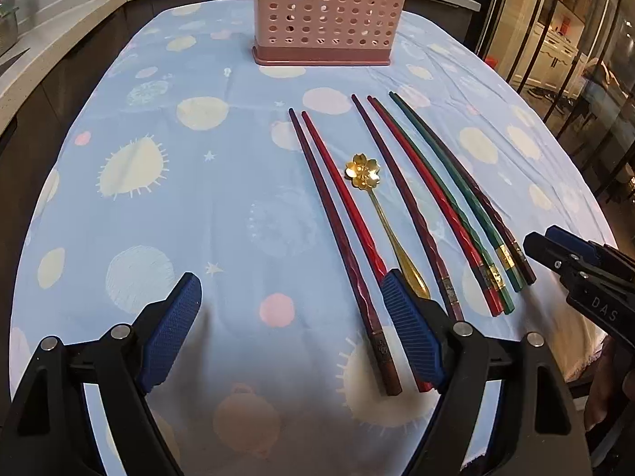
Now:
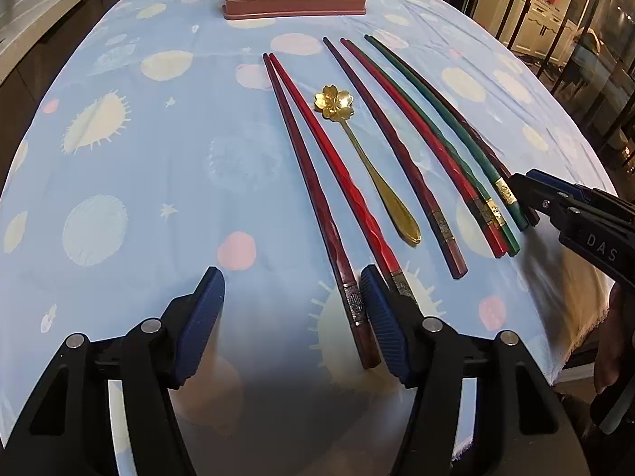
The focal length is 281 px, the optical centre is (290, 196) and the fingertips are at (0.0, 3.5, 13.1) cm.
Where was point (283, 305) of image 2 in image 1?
[316, 356]
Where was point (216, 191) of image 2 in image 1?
[257, 254]
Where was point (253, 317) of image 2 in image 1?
[289, 364]
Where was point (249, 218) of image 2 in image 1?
[288, 281]
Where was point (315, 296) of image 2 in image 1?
[342, 350]
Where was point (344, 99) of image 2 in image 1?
[373, 169]
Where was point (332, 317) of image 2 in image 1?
[356, 366]
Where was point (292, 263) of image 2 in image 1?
[326, 320]
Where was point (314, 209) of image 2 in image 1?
[347, 270]
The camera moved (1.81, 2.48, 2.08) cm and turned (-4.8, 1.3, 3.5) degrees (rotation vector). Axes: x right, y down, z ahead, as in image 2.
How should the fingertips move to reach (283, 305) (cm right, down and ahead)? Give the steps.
Match in image 1: (316, 356)
Lens distortion: too large to triangulate
Estimated depth ~ 11.6 cm
Right of the camera ~ -0.3 cm
Down from the camera ~ 4.8 cm
From the fingertips = (right, down, depth) - fingertips = (-0.3, 4.8, 11.6) - (0.0, 3.5, 13.1) = (-0.3, 1.3, -1.5) cm
Would closing now pinch that exact spot? yes
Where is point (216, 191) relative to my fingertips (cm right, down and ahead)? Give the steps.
Match in image 1: (257, 254)
Lens distortion: small
With the camera's turn undone = (257, 254) rotated by (4.8, -1.3, -3.5) degrees = (254, 232)
Disparity in y = 232 - 191 = 41 px
Pixels from centre = 232 - 196 = 36 px
Depth = (focal length * move down - pixels from centre * move ahead) / disparity = (281 * 2.48 - 36 * 2.08) / 41 = (696.88 - 74.88) / 41 = 622 / 41 = 15.2 cm
Right of the camera = (x - centre x) * depth / focal length = (216 - 290) * 15.2 / 281 = -4.0 cm
Down from the camera = (y - centre y) * depth / focal length = (191 - 196) * 15.2 / 281 = -0.3 cm
From the fingertips = (right, down, depth) - fingertips = (-4.0, -0.3, 15.2) - (0.0, 3.5, 13.1) = (-4.0, -3.8, 2.1) cm
Would closing now pinch that exact spot? no
